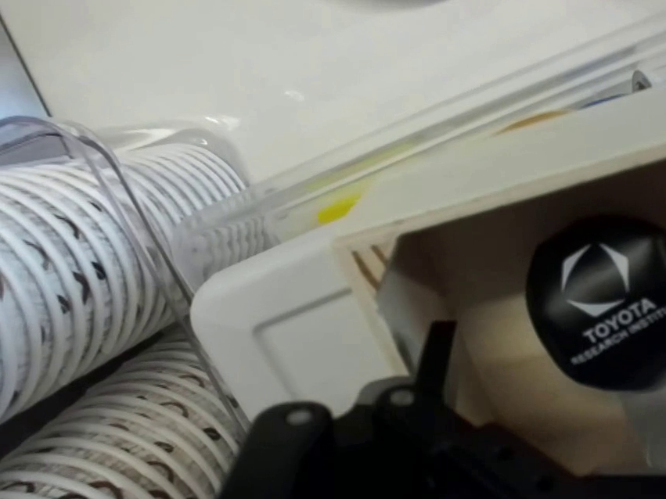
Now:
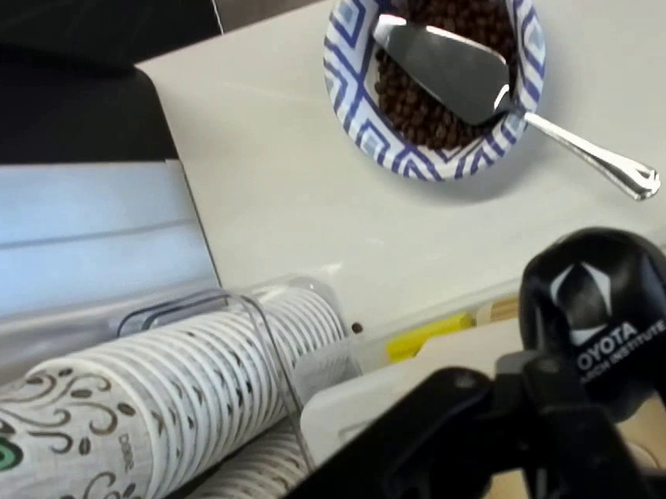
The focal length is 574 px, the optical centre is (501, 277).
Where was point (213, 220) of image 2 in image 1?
[37, 44]
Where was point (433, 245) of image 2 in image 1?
[373, 71]
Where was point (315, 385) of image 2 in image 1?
[213, 266]
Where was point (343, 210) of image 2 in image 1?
[236, 20]
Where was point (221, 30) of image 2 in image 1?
out of view
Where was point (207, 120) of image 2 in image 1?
out of view
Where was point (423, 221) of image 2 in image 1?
[356, 34]
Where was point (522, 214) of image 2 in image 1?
[501, 17]
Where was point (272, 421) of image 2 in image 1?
[155, 325]
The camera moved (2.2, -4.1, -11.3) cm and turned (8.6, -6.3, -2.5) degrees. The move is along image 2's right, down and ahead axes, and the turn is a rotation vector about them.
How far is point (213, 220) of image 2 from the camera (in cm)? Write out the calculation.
Same point in image 1: (37, 44)
Lens distortion: small
Corrected for the turn = (37, 44) rotated by (-8.6, 6.3, 2.5) degrees = (159, 136)
Parallax in y = 136 − 220 = -84 px
Pixels from centre = 136 − 277 = -141 px
Depth = (focal length × move down − pixels from centre × move ahead) ÷ parallax = (574 × (-4.1) − (-141) × (-11.3)) ÷ (-84) = (-2353.4 − 1593.3) ÷ (-84) = -3946.7 ÷ (-84) = 47.0 cm
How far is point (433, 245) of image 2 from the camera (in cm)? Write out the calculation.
Same point in image 1: (373, 71)
Lens distortion: small
Corrected for the turn = (373, 71) rotated by (-8.6, 6.3, 2.5) degrees = (449, 163)
Parallax in y = 163 − 245 = -82 px
Pixels from centre = 163 − 277 = -114 px
Depth = (focal length × move down − pixels from centre × move ahead) ÷ parallax = (574 × (-4.1) − (-114) × (-11.3)) ÷ (-82) = (-2353.4 − 1288.2) ÷ (-82) = -3641.6 ÷ (-82) = 44.4 cm
